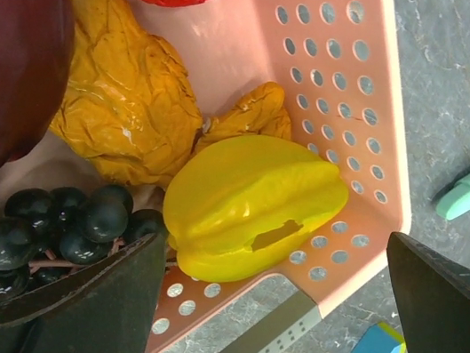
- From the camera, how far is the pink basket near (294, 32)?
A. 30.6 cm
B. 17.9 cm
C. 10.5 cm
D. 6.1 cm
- B. 17.9 cm
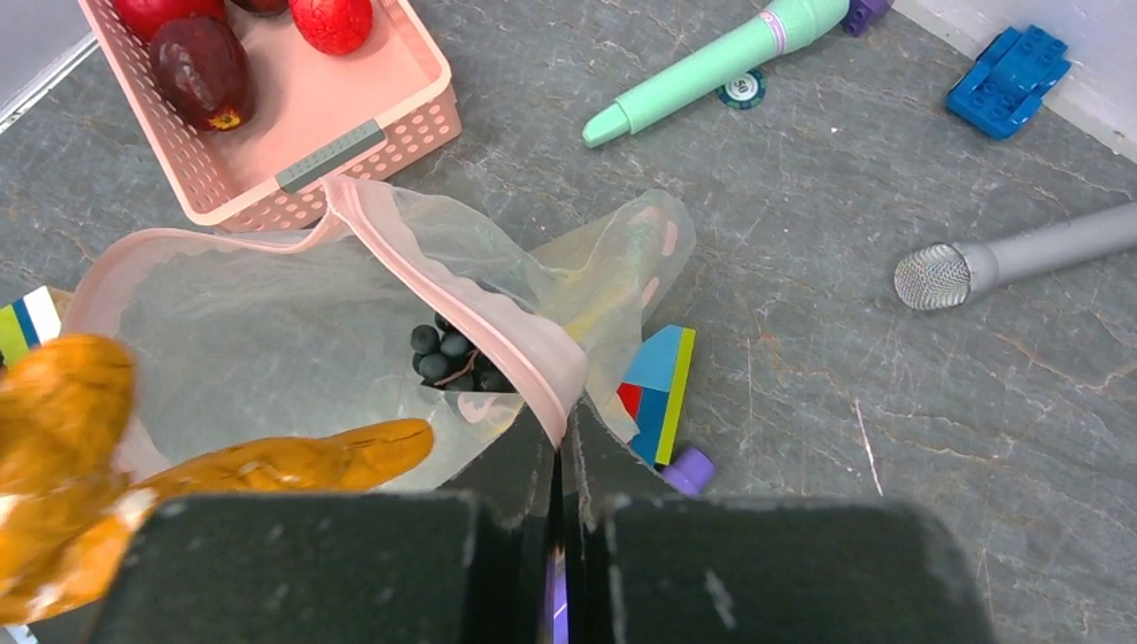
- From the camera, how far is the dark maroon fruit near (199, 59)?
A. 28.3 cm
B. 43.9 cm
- B. 43.9 cm
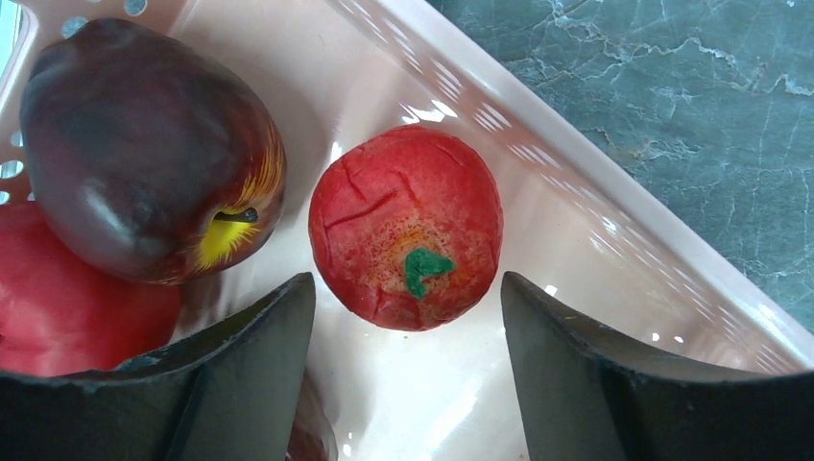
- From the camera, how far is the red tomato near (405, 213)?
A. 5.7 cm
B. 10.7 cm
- B. 10.7 cm
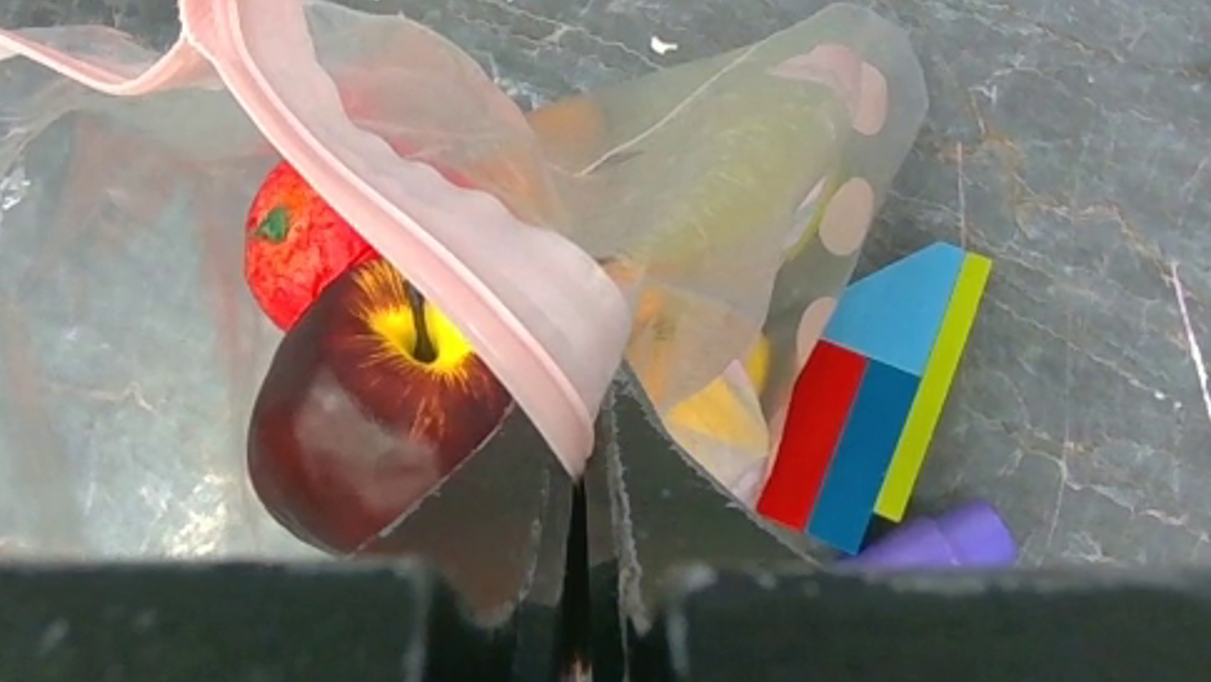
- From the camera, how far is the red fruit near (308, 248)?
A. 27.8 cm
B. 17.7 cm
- A. 27.8 cm
